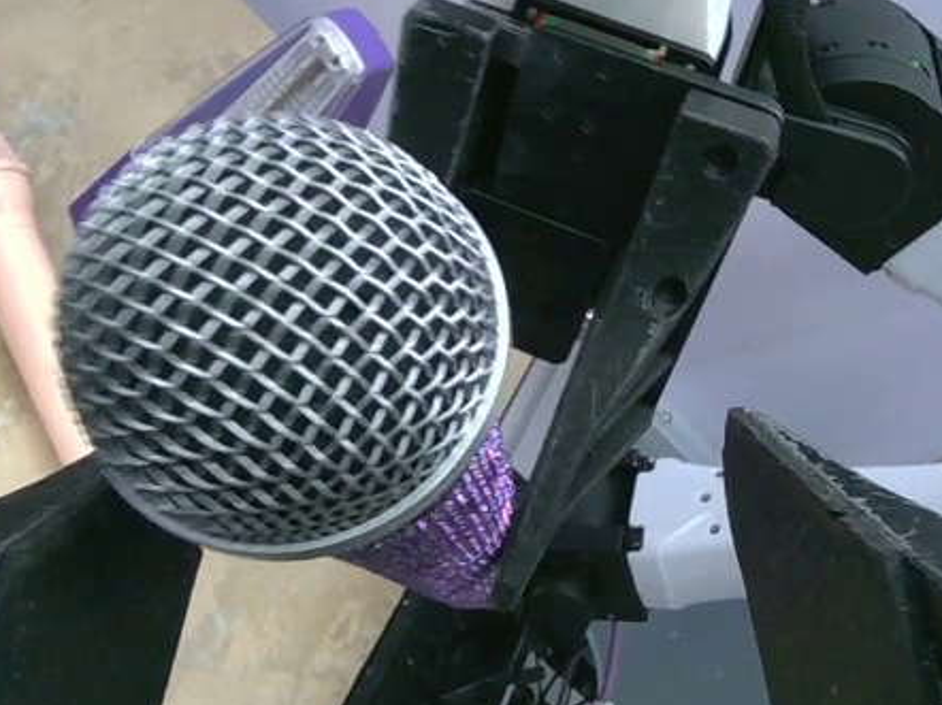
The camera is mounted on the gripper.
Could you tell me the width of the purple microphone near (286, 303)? 1.8 inches
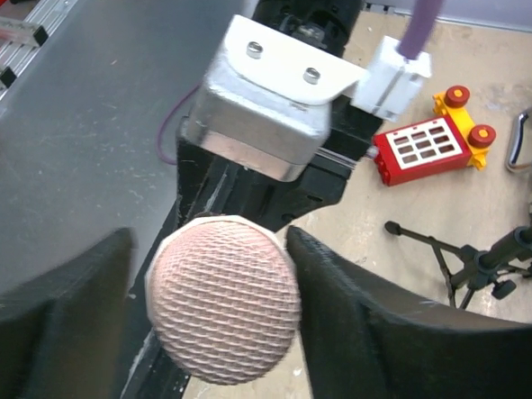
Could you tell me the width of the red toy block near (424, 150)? 2.7 inches
